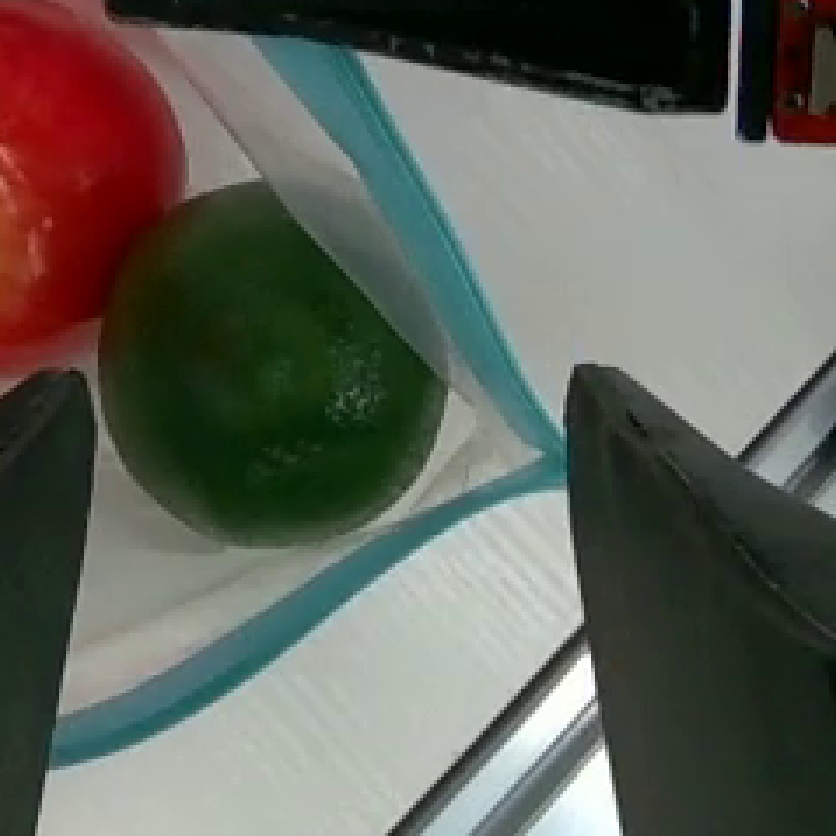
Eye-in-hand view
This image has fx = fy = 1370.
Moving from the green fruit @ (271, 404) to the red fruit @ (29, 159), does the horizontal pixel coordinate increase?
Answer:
No.
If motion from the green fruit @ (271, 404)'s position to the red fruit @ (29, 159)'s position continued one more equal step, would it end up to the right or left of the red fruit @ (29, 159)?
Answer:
Left.
